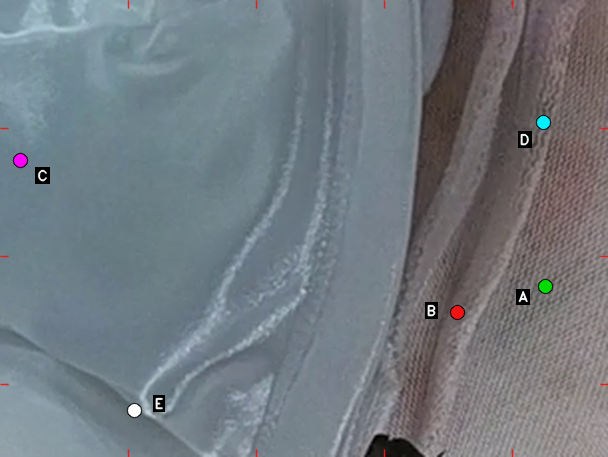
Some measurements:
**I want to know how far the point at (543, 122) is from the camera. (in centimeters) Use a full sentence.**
The range from the camera to the point at (543, 122) is 11.2 cm.

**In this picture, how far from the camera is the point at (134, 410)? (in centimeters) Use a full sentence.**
The depth at the point at (134, 410) is 12.5 cm.

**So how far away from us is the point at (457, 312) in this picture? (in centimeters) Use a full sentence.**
The point at (457, 312) lies at roughly 12.2 cm from the camera.

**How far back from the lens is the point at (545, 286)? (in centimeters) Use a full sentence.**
The photo places the point at (545, 286) at a depth of 12.3 cm.

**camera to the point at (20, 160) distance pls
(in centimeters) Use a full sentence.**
Along the camera's viewing axis, the point at (20, 160) is 12.6 cm out.

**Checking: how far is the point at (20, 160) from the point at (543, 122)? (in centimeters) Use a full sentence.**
A straight line from the point at (20, 160) to the point at (543, 122) would be 9.8 cm long.

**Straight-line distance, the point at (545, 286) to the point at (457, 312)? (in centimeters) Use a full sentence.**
The distance from the point at (545, 286) to the point at (457, 312) is 1.8 cm.

